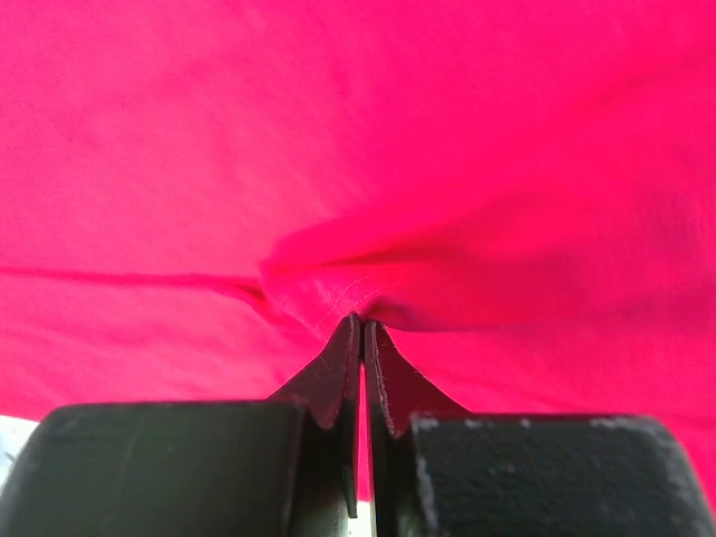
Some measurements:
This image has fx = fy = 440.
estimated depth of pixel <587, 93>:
13 cm
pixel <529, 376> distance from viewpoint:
17 cm
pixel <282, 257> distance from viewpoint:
20 cm
